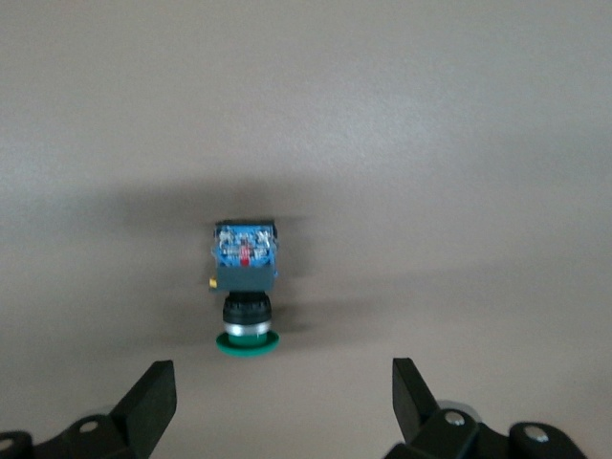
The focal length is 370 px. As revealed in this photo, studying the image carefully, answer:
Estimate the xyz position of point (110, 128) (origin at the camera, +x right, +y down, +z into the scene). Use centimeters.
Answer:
(-11.6, -6.0, 21.6)

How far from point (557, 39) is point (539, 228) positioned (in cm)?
11.2

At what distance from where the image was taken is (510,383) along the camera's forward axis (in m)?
0.25

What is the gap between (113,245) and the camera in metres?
0.23

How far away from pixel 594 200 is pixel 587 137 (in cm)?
4.0

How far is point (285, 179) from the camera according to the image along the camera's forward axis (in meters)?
0.22

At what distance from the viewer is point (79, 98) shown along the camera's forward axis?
21.2cm

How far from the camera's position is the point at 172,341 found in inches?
9.42

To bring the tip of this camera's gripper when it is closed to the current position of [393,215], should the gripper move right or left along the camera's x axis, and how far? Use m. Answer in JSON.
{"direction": "right", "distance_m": 0.064}

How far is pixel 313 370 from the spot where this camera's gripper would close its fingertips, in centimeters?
9.0

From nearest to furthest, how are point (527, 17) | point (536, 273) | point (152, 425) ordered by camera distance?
point (152, 425)
point (527, 17)
point (536, 273)

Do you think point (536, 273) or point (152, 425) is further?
point (536, 273)

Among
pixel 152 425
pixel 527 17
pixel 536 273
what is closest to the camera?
pixel 152 425

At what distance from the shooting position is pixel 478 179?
22.8 centimetres

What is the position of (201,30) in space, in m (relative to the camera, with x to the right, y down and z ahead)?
(-0.061, -0.114, 0.208)

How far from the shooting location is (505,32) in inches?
8.41

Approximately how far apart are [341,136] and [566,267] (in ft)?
0.56

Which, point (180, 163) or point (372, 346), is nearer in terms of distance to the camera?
point (180, 163)

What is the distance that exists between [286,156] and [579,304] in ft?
0.71

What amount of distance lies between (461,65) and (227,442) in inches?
11.26

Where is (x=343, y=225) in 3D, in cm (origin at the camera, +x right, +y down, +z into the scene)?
(2.2, -0.4, 23.0)

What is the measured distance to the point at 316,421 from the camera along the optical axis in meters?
0.25

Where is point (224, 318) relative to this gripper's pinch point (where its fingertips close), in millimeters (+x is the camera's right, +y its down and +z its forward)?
(-38, -9, 51)

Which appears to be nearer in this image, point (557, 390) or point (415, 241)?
point (415, 241)

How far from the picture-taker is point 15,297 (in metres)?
0.23

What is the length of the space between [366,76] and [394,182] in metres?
0.06

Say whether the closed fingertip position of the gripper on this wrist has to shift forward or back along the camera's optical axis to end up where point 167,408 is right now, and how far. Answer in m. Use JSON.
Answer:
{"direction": "back", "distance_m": 0.023}
